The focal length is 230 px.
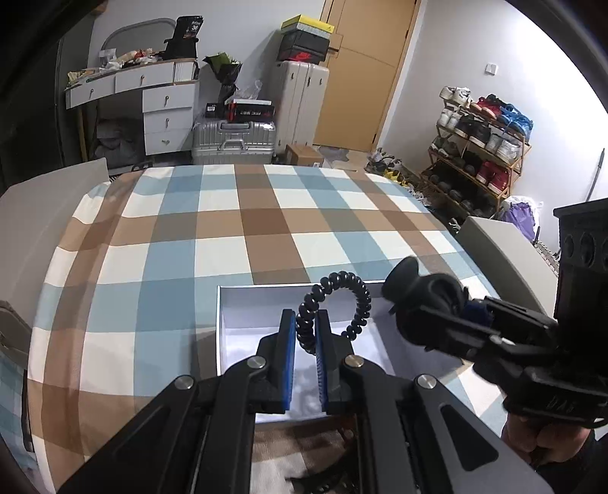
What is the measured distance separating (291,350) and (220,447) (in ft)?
0.168

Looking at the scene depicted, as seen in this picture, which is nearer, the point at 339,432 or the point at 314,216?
the point at 339,432

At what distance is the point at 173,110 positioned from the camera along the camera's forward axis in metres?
1.042

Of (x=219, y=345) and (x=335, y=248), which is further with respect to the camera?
(x=335, y=248)

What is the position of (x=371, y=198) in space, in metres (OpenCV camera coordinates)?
(0.137, -0.125, 0.454)

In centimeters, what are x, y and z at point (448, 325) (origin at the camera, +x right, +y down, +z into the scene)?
(6.9, 3.2, 9.4)

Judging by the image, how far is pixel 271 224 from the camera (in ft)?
1.066

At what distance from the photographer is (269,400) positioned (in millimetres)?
66

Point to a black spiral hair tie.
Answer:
(338, 301)

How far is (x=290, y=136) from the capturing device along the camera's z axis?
1393mm

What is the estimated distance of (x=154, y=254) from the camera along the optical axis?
0.240 metres

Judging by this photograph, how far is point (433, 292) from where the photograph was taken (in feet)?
0.379

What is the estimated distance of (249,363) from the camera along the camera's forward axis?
0.077m

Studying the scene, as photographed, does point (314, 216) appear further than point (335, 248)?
Yes

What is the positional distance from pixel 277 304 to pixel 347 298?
0.206 ft

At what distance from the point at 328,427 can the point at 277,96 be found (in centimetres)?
164.8

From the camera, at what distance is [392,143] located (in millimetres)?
2038

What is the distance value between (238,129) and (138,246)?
3.590 ft
